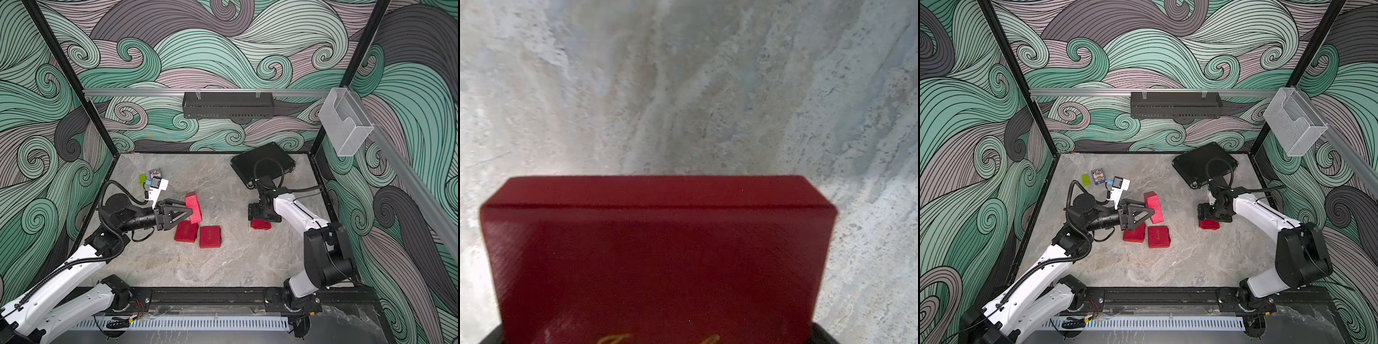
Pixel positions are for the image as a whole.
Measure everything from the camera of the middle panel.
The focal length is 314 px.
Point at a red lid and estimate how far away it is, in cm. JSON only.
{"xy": [655, 272], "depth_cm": 7.0}
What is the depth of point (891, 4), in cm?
12.5
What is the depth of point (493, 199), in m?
0.068
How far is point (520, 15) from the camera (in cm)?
13.5
